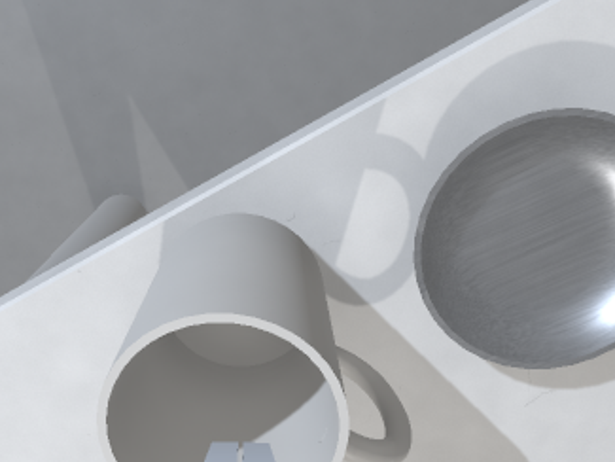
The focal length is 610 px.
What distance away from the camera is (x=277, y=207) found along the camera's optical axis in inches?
10.91

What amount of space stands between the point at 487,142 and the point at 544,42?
0.051m

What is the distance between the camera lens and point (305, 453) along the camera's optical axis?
22.1 cm

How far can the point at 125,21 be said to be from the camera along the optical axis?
3.255ft

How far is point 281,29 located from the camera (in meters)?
1.011

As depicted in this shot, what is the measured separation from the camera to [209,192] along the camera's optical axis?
0.275 metres

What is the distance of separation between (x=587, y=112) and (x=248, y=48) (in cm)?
83.9

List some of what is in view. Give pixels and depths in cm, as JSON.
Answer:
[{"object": "mug", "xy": [237, 372], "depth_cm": 29.2}, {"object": "bowl", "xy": [553, 239], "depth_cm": 28.5}]

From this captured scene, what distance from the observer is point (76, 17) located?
0.986m

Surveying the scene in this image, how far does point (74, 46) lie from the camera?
1000mm

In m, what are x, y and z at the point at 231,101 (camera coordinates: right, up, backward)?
(-0.131, 0.223, -1.043)

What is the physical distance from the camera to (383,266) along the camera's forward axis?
11.37 inches

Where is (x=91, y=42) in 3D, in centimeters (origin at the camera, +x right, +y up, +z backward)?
(-36.3, 31.6, -99.9)
